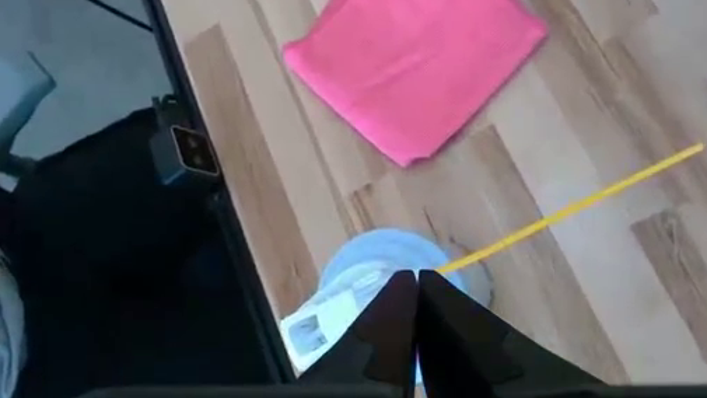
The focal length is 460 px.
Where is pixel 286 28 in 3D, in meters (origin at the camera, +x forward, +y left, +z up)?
(0.410, 0.059, 0.151)

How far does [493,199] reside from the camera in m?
0.326

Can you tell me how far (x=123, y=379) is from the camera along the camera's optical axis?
580mm

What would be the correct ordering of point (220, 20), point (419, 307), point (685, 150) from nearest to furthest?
1. point (419, 307)
2. point (685, 150)
3. point (220, 20)

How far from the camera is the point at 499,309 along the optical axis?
0.314 metres

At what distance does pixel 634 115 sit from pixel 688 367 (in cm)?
16.7

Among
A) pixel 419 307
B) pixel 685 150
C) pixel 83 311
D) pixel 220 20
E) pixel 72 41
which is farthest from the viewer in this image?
pixel 72 41

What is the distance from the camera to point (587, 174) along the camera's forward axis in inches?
12.04

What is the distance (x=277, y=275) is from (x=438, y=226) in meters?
0.140

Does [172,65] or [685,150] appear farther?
[172,65]

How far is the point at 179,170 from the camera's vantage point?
37.6 cm

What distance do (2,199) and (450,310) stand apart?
796 mm

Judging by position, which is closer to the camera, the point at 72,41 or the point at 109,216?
the point at 109,216

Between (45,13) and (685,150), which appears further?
(45,13)

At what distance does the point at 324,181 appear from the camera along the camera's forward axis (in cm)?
37.6

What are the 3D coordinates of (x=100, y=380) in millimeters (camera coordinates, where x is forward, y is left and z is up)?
(581, 323, -232)

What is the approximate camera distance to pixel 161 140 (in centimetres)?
38.6

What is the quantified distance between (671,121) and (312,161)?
0.862 feet

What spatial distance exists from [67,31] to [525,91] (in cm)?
173.2

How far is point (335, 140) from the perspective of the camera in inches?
14.85

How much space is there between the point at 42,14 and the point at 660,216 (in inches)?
77.55

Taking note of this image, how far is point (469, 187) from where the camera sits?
0.334 metres

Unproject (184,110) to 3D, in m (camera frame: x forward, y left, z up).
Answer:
(0.433, 0.158, 0.083)
